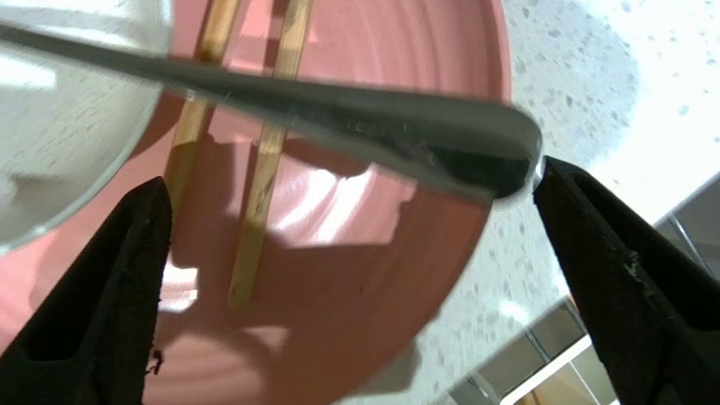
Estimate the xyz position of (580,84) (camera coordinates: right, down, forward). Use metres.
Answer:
(0.077, -0.042, 0.190)

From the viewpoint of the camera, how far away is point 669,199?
7.76 inches

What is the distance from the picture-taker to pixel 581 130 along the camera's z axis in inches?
7.52

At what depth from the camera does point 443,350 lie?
18.7cm

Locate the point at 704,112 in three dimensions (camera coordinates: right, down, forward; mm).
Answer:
(125, -33, 198)

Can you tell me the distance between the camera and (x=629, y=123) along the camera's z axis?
195 mm

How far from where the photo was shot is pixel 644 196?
0.20 metres

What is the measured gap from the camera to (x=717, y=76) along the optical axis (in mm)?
198

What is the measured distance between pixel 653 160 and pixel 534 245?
0.06 meters

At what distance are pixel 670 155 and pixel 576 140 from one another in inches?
1.46

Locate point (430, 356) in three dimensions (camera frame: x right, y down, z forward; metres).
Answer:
(0.024, 0.055, 0.186)

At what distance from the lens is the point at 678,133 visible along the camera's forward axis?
0.20m

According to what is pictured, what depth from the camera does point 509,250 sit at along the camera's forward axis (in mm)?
188

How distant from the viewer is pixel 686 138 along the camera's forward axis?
7.79 inches
